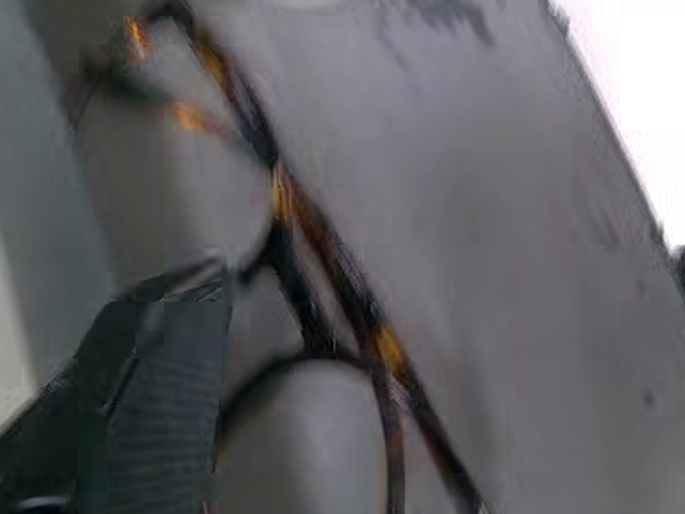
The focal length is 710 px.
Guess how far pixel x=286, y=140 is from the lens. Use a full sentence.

The estimated depth of pixel x=286, y=140 from the camera is 15.6 centimeters.

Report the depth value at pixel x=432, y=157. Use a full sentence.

By my estimate, pixel x=432, y=157 is 16.4 centimeters from the camera.

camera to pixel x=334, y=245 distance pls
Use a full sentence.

The picture puts pixel x=334, y=245 at a depth of 15.2 centimeters.

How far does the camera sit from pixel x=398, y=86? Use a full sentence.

Measured from the camera, pixel x=398, y=86 is 16.8 centimeters away.

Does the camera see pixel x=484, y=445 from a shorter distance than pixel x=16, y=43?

No

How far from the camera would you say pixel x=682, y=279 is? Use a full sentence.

Relative to the camera, pixel x=682, y=279 sits at a depth of 9.5 centimeters.

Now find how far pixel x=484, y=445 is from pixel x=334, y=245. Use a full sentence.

The distance from pixel x=334, y=245 to pixel x=484, y=445 is 5.2 centimeters.

